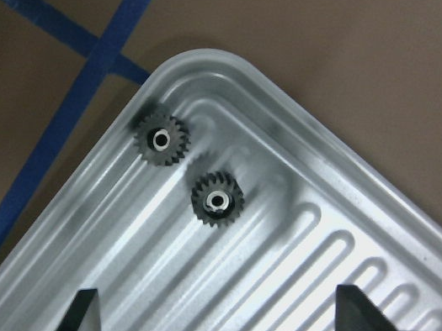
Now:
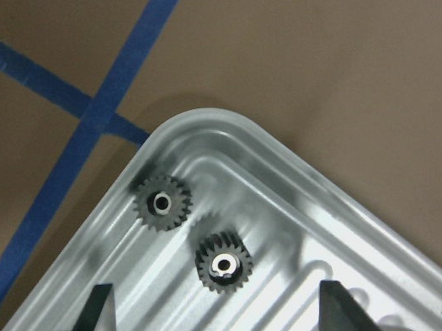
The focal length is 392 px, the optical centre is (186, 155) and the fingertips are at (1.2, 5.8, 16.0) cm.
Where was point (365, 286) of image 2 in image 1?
[352, 229]
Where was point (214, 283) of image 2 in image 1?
[207, 216]
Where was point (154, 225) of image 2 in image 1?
[153, 160]
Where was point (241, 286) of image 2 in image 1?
[233, 220]
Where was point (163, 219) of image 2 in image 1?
[162, 154]
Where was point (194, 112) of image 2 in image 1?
[194, 53]
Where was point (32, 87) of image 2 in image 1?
[42, 26]
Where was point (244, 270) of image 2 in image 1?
[236, 205]
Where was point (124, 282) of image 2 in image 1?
[124, 215]
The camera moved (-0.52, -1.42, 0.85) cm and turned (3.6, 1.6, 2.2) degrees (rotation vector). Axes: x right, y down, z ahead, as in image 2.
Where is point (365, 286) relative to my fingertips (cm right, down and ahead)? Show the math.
In image 1: (352, 229)
Lens distortion: small
With the camera's turn undone = (352, 229) rotated by (-3.6, -1.6, -2.2) degrees = (345, 248)
Shift in y = 248 - 286 = -38 px
Pixels from centre = 248 - 155 = 93 px
Depth = (focal length * move down - pixels from centre * move ahead) / shift = (392 * (-1.42) - 93 * 0.85) / (-38) = (-556.64 - 79.05) / (-38) = -635.69 / (-38) = 16.7 cm
Right of the camera = (x - centre x) * depth / focal length = (365 - 186) * 16.7 / 392 = 7.6 cm
Down from the camera = (y - centre y) * depth / focal length = (286 - 155) * 16.7 / 392 = 5.6 cm
Offset = (right, down, depth) - fingertips = (7.6, 5.6, 16.7) - (1.2, 5.8, 16.0) = (6.4, -0.2, 0.7) cm
Would closing now pinch that exact spot? no
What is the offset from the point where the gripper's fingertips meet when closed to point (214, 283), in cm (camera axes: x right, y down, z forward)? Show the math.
In image 1: (207, 216)
Lens distortion: small
With the camera's turn undone = (207, 216) rotated by (-3.6, -1.6, -2.2) degrees = (199, 241)
Shift in y = 241 - 283 = -42 px
Pixels from centre = 241 - 155 = 86 px
Depth = (focal length * move down - pixels from centre * move ahead) / shift = (392 * (-1.42) - 86 * 0.85) / (-42) = (-556.64 - 73.1) / (-42) = -629.74 / (-42) = 15.0 cm
Right of the camera = (x - centre x) * depth / focal length = (214 - 186) * 15.0 / 392 = 1.1 cm
Down from the camera = (y - centre y) * depth / focal length = (283 - 155) * 15.0 / 392 = 4.9 cm
Offset = (right, down, depth) - fingertips = (1.1, 4.9, 15.0) - (1.2, 5.8, 16.0) = (-0.1, -0.9, -1.0) cm
Would closing now pinch that exact spot? yes
